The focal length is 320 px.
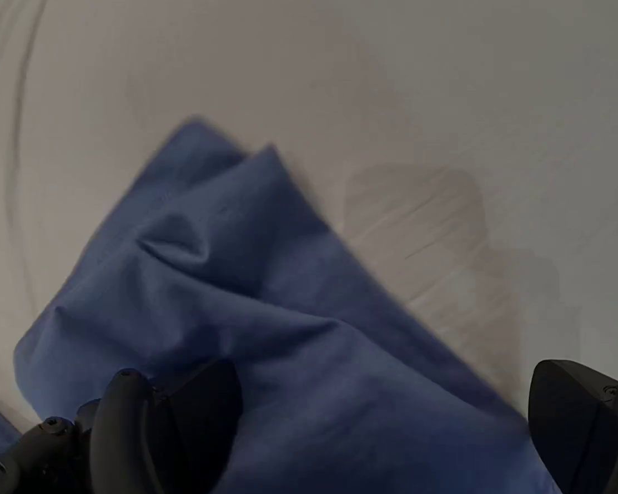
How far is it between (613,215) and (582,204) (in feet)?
0.075

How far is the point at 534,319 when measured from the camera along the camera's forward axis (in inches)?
3.99

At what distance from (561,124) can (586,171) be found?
0.027 m

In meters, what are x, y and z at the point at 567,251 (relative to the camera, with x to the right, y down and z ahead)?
(0.107, 0.004, 0.101)

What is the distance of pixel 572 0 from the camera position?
0.405 ft

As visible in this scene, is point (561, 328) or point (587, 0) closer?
point (561, 328)

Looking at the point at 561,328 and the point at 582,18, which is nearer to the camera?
the point at 561,328

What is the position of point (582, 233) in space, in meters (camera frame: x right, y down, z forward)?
(0.118, -0.004, 0.101)

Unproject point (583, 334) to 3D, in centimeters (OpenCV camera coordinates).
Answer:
(11.4, 4.2, 9.6)

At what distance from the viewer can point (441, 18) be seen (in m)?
0.123

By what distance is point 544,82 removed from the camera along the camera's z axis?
0.112 meters

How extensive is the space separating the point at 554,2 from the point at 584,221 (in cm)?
16.6

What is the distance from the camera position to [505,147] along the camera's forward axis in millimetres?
112

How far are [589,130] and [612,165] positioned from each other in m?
0.023

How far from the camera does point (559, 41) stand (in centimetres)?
11.7

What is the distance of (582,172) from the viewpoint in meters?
0.105

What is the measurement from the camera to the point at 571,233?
10.2 centimetres

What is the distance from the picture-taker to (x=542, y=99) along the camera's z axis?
0.365 ft

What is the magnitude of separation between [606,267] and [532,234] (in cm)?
4.6

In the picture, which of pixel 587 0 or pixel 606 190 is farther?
pixel 587 0
